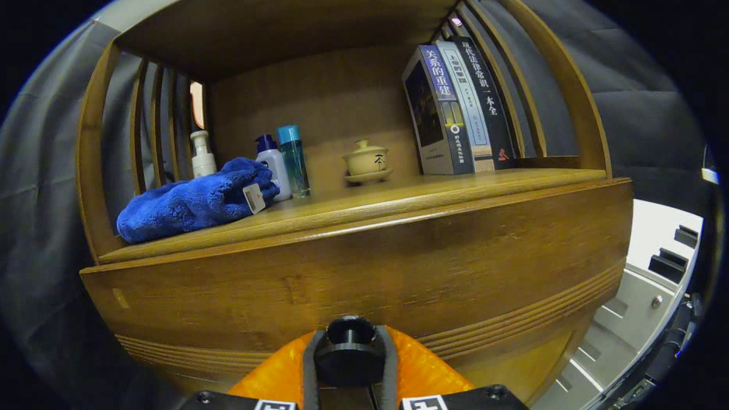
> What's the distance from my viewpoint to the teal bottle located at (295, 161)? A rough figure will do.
45 cm
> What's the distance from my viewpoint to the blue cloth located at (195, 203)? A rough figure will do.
20 cm
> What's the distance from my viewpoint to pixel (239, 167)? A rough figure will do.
30 cm
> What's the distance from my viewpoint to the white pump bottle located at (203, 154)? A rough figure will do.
42 cm
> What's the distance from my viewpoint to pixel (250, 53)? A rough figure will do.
43 cm
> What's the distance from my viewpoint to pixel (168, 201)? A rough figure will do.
20 cm
